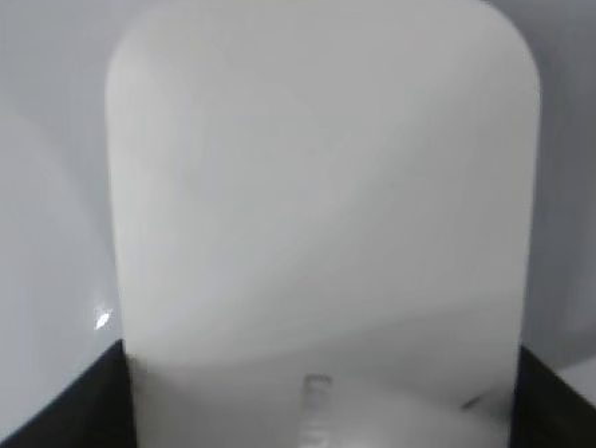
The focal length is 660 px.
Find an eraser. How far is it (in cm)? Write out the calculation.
Pixel: (319, 212)
Edges: (119, 288), (525, 288)
Span in pixels = 525 - 119 = 406 px
True span ≈ 6.2 cm
Distance from the camera = focal length * true span / span in pixels = 660 * 6.2 / 406 = 10.1 cm
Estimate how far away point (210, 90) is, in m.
0.094
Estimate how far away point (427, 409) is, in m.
0.105
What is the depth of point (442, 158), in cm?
9.3
